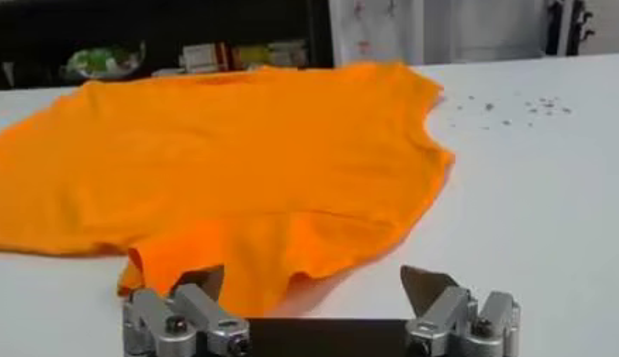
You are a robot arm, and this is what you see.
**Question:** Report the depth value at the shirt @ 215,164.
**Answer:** 44.5 centimeters

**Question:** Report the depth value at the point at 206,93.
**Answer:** 63.0 centimeters

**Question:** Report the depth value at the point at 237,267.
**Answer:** 29.8 centimeters

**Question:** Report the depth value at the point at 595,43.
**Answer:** 178.7 centimeters

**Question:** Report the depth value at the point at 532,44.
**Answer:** 182.2 centimeters

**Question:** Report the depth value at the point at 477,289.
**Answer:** 27.0 centimeters

